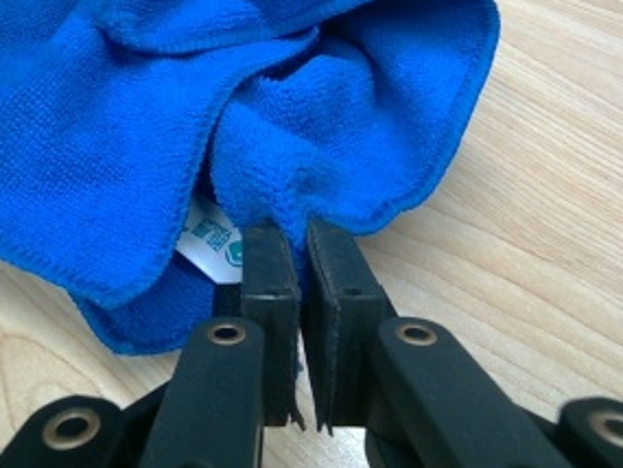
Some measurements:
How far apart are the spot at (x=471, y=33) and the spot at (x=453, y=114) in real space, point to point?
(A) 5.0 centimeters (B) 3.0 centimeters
B
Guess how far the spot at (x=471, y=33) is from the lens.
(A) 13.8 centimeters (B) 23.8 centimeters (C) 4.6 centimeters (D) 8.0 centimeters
A
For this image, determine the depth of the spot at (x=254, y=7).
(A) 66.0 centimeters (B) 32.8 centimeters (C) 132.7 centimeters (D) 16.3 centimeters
D
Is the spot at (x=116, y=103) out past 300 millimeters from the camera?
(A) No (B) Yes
A
